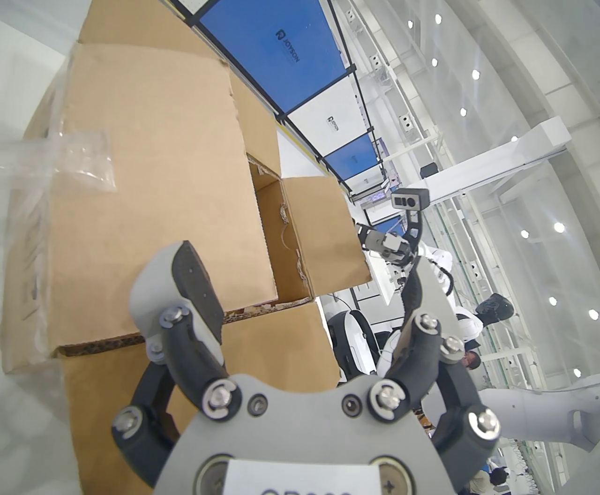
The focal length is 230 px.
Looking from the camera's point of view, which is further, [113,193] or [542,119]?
[542,119]

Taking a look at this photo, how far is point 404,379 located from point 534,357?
7.421 metres

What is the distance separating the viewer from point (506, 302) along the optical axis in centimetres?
159.1

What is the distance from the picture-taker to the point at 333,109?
10.228ft

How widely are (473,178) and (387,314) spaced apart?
3824mm

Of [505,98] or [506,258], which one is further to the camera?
[506,258]

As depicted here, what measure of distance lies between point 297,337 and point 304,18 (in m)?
2.740

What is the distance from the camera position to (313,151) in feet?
12.899

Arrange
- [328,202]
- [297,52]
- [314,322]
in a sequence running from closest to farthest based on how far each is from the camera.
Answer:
1. [314,322]
2. [328,202]
3. [297,52]

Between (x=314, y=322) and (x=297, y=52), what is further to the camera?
(x=297, y=52)

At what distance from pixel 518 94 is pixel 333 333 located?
5369mm

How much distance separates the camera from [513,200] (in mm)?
4922

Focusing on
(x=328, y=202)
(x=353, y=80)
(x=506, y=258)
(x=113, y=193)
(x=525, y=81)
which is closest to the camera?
(x=113, y=193)

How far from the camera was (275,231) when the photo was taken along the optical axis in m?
0.412

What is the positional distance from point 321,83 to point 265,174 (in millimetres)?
2921

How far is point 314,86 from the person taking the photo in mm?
2650

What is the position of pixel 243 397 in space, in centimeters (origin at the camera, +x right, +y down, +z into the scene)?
(-1.7, 4.2, 6.0)

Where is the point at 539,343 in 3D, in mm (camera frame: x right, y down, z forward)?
(5296, 2186, 4618)

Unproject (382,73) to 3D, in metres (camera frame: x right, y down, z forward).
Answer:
(1.804, -4.068, 5.042)

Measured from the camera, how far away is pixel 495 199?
5.207 m

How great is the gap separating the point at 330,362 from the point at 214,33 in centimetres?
271.5

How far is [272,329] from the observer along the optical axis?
25.1 cm

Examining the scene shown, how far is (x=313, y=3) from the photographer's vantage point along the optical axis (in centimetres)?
180.5
